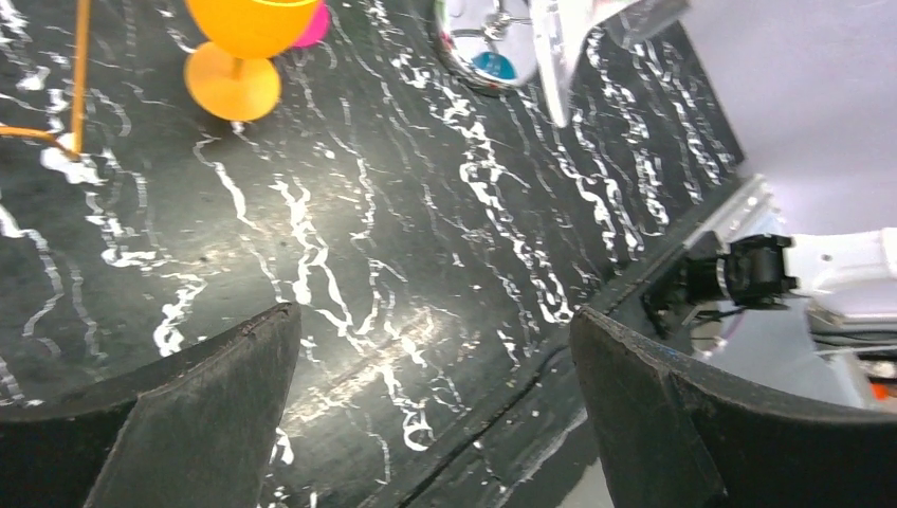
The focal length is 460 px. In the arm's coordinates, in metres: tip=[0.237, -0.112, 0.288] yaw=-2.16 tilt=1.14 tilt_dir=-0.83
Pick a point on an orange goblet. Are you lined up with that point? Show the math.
Orange goblet: at (251, 29)
Going straight down, the gripper lands at: (287, 335)
Error right in the picture ~ -0.058 m
Error up in the picture ~ 0.177 m
Picture right, in the arm's axes = (cos(yaw), sin(yaw)) = (cos(-2.16), sin(-2.16)) = (-0.556, -0.831)
Picture up, in the arm's axes = (-sin(yaw), cos(yaw)) = (0.831, -0.556)
Move = error right * picture right + error up * picture up = -0.058 * (-0.556, -0.831) + 0.177 * (0.831, -0.556) = (0.179, -0.050) m
Goal = tip + move = (0.237, -0.112) + (0.179, -0.050) = (0.416, -0.162) m
Distance to move = sqrt(0.179**2 + (-0.050)**2) = 0.186 m
Lined up (within 0.02 m)? 0.186 >= 0.02, so no
